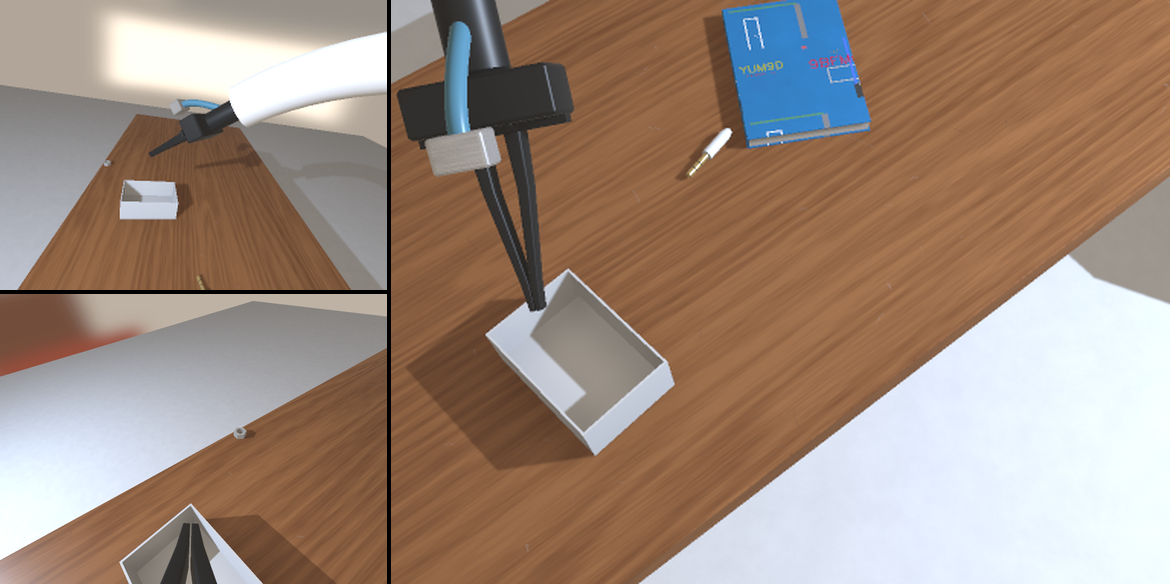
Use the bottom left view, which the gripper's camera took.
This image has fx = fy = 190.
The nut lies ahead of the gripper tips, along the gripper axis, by 10 inches.
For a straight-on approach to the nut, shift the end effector 3 inches right and 2 inches up.
